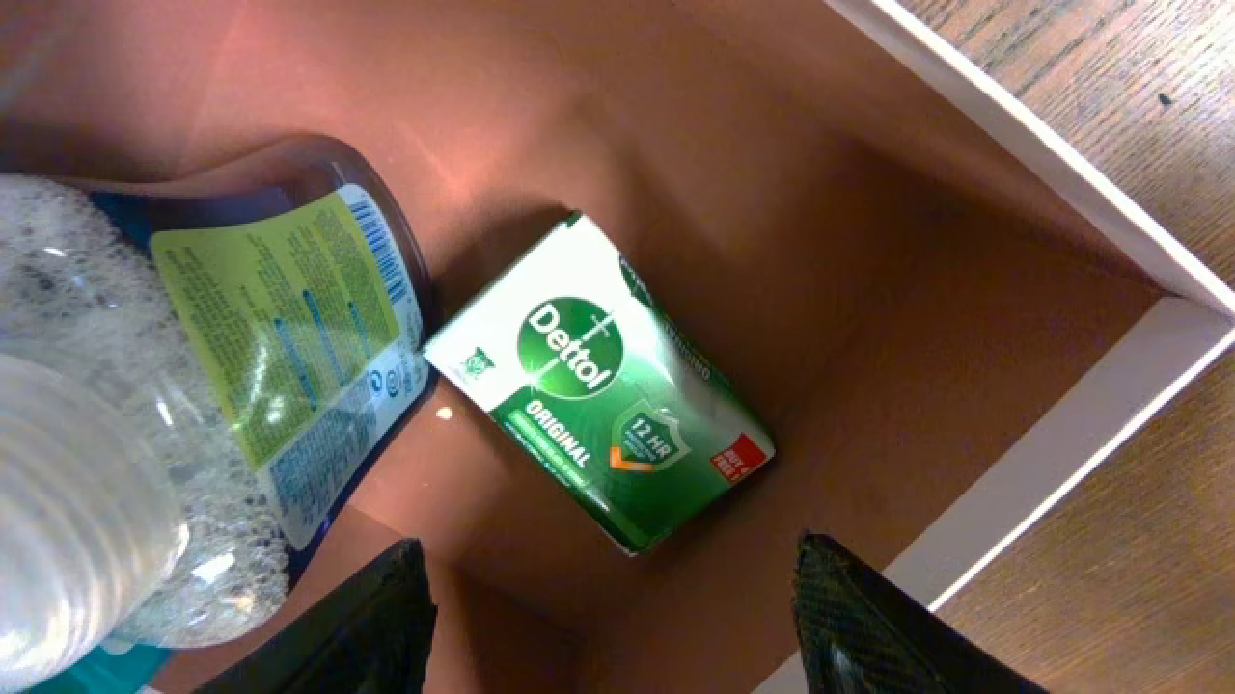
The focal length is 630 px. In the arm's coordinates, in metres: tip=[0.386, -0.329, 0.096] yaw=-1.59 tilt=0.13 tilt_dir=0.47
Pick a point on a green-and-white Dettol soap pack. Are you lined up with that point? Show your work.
Green-and-white Dettol soap pack: at (564, 349)
Going straight down, the gripper lands at: (634, 382)
Gap right in the picture: about -0.018 m
Gap up in the picture: about 0.009 m
Picture right, in the arm's axes = (cos(yaw), sin(yaw)) = (cos(-1.59), sin(-1.59)) = (-0.019, -1.000)
Picture up, in the arm's axes = (-sin(yaw), cos(yaw)) = (1.000, -0.019)
Move = gap right * picture right + gap up * picture up = -0.018 * (-0.019, -1.000) + 0.009 * (1.000, -0.019) = (0.009, 0.018) m
Target = tip + move = (0.386, -0.329) + (0.009, 0.018) = (0.395, -0.311) m
Distance to move = sqrt(0.009^2 + 0.018^2) = 0.02012 m
Lined up (within 0.02 m)? 0.02012 >= 0.02, so no
